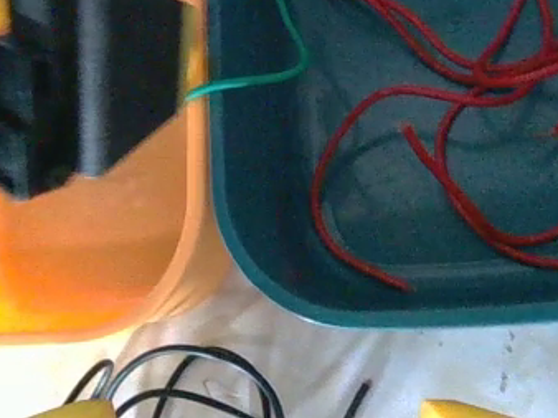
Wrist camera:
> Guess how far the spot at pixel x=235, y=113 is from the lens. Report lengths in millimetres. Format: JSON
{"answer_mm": 228}
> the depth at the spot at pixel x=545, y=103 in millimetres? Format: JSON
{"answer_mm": 246}
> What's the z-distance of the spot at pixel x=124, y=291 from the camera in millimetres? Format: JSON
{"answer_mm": 294}
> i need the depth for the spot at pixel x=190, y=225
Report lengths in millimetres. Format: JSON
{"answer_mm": 217}
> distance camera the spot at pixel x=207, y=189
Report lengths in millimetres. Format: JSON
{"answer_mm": 220}
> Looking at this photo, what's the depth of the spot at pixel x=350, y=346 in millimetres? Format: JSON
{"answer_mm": 257}
